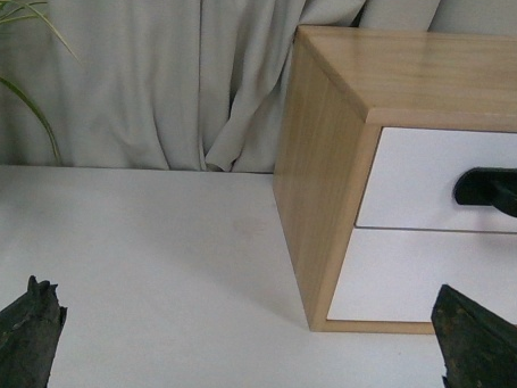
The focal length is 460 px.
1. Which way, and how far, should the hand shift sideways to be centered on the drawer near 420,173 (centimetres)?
14.5 cm right or so.
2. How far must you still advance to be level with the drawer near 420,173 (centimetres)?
Looks like 20.8 cm.
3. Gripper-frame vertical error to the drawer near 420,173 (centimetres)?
It's 6.3 cm down in the gripper's frame.
